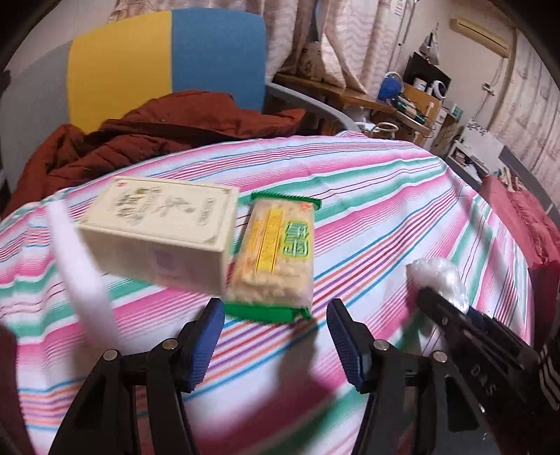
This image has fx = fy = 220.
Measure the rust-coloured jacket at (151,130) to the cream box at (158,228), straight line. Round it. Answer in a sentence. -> Measured point to point, the rust-coloured jacket at (151,130) and the cream box at (158,228) are 29 centimetres apart.
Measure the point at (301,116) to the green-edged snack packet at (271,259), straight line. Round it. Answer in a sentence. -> Measured point to point, the point at (301,116) and the green-edged snack packet at (271,259) are 46 centimetres apart.
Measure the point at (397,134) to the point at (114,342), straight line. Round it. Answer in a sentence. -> Measured point to point, the point at (397,134) and the point at (114,342) are 206 centimetres apart.
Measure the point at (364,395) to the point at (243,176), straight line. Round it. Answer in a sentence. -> Measured point to point, the point at (364,395) and the point at (243,176) are 22 centimetres apart.
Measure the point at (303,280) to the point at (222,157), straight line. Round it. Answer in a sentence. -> Measured point to point, the point at (303,280) and the point at (222,157) are 18 centimetres apart.
